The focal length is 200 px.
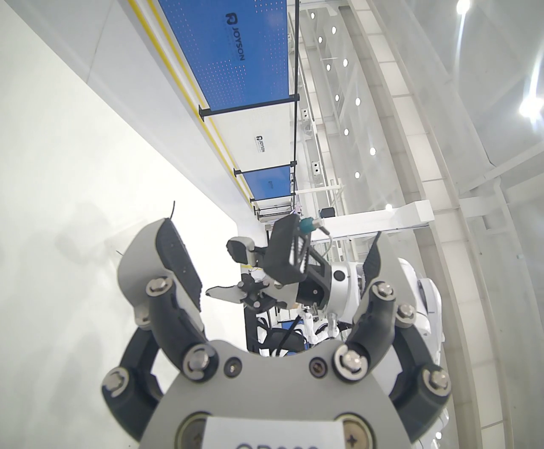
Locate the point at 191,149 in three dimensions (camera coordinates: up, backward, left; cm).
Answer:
(78.6, -209.2, 89.4)

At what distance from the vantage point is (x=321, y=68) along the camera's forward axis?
594.3cm

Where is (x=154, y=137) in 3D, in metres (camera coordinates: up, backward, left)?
(0.633, -1.439, 0.893)

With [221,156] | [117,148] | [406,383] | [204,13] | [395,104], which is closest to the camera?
[406,383]

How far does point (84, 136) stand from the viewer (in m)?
0.22

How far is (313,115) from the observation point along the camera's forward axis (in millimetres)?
5976

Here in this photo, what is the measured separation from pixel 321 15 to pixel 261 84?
228.95 inches

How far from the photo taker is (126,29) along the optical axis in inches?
45.57

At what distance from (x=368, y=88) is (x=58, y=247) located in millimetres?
6258

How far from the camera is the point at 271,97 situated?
7.393ft

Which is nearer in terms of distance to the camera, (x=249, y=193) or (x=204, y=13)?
(x=204, y=13)

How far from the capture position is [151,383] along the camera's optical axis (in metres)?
0.07

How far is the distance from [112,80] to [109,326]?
1430mm

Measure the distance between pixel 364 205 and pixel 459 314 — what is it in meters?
3.15

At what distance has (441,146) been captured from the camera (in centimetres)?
399.5

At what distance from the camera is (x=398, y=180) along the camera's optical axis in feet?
15.52

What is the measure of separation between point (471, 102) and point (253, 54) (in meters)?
3.89

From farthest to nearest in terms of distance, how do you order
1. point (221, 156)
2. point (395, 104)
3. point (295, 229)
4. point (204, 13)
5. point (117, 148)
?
point (395, 104), point (221, 156), point (204, 13), point (117, 148), point (295, 229)

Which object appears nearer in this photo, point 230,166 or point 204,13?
point 204,13

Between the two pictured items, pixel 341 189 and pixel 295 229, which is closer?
pixel 295 229

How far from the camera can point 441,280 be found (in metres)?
4.10

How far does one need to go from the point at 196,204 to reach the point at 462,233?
202.68 inches

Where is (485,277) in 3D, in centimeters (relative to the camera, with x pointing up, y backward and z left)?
(-103.2, -363.8, -400.4)
